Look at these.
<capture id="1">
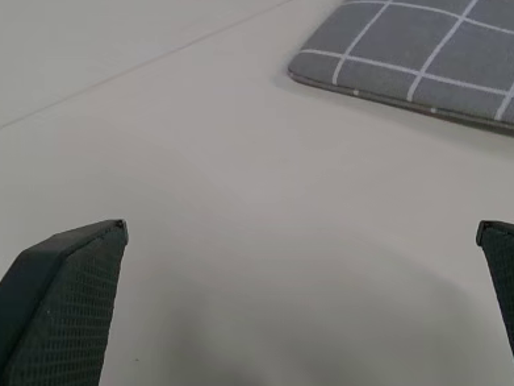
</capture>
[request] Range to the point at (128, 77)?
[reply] It's roughly 24.3 cm from the lens.
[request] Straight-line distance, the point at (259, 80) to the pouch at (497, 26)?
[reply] Straight line: 10.3 cm.
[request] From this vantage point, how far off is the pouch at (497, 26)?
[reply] Close to 21.6 cm.
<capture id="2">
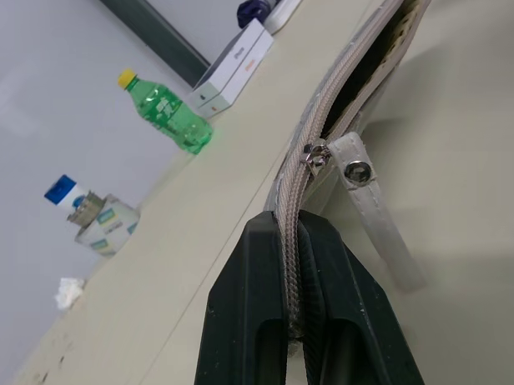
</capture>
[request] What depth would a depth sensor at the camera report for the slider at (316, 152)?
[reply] About 9.3 cm.
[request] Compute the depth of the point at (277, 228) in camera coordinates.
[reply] It's roughly 7.9 cm from the lens.
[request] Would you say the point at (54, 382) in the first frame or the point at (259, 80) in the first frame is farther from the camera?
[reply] The point at (259, 80) in the first frame.
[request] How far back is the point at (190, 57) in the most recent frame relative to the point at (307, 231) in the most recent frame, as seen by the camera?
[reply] That's about 79.8 cm.
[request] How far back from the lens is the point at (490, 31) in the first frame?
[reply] Estimated at 21.5 cm.
